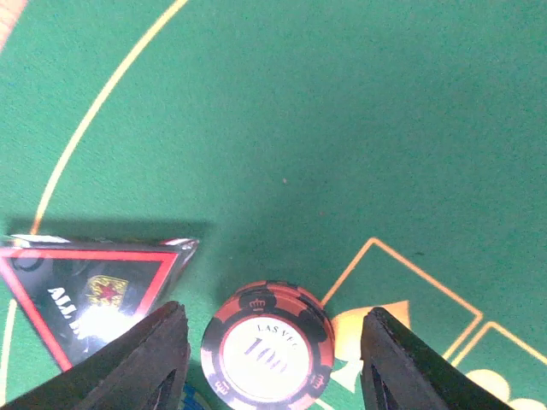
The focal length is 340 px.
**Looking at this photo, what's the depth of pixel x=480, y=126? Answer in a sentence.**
The camera is separated from pixel x=480, y=126 by 3.8 in.

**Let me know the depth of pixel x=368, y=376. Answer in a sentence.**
The range from the camera to pixel x=368, y=376 is 3.4 in.

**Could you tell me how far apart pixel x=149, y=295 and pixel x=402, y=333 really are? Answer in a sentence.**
The vector from pixel x=149, y=295 to pixel x=402, y=333 has a length of 2.8 in.

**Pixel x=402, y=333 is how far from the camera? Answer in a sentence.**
The image puts pixel x=402, y=333 at a depth of 2.9 in.

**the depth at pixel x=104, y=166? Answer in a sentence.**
The camera sees pixel x=104, y=166 at a depth of 4.3 in.

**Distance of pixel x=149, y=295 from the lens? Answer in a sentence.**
The depth of pixel x=149, y=295 is 4.0 in.

